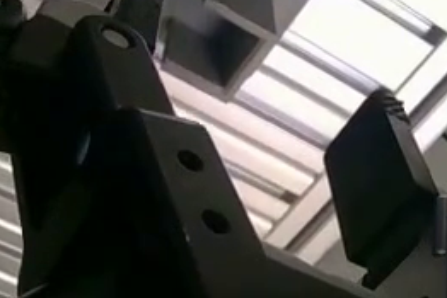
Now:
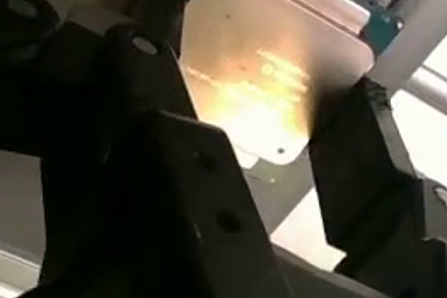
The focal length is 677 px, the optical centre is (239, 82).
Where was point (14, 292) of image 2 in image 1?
hidden
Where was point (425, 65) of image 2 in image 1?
out of view
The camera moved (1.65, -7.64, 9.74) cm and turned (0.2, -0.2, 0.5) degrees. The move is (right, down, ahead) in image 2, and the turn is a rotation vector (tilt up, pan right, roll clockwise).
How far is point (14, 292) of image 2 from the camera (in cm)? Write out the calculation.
Same point in image 1: hidden, so can't triangulate
Estimated depth ≈ 23.0 cm
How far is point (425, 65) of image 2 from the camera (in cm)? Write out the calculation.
Same point in image 1: out of view, so can't triangulate
Estimated depth ≈ 18.6 cm
